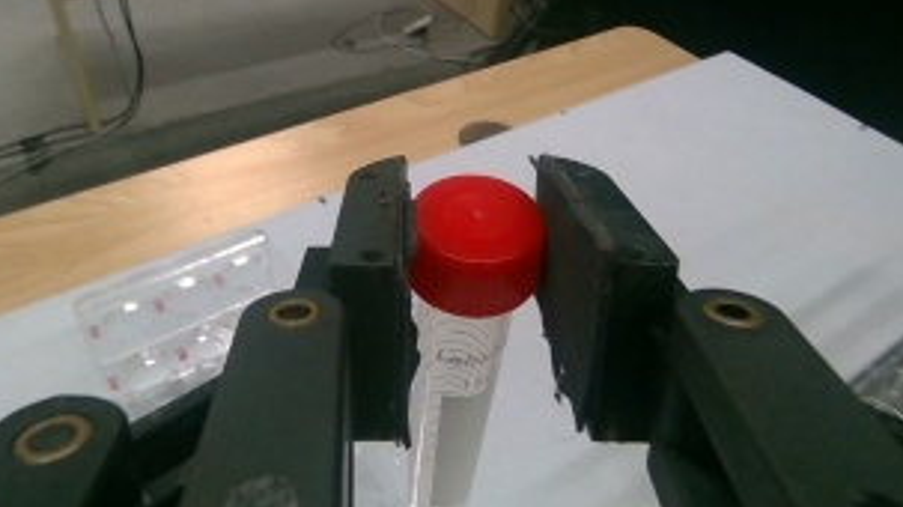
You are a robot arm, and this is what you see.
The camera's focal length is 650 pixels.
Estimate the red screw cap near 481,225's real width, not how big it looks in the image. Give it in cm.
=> About 1.7 centimetres.
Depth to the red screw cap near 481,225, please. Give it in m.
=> About 0.090 metres.
